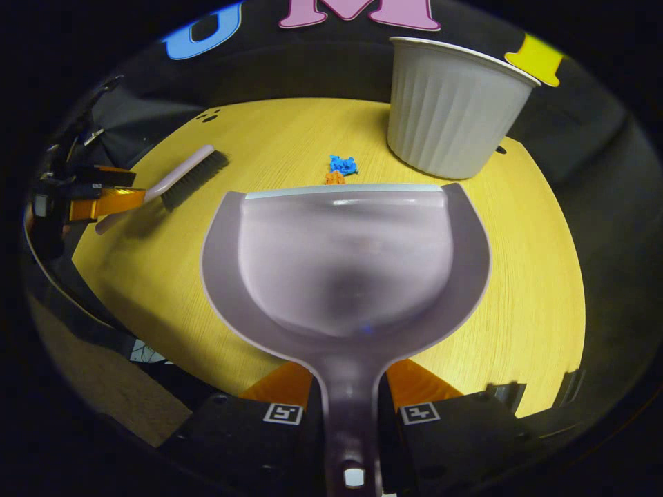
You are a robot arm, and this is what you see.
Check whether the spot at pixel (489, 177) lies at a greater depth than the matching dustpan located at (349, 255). yes
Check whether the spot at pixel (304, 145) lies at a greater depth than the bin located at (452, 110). yes
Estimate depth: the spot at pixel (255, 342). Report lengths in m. about 0.114m
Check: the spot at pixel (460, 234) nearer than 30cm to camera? yes
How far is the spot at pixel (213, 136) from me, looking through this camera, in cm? about 44.4cm
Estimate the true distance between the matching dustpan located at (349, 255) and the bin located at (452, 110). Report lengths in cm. about 22.3cm
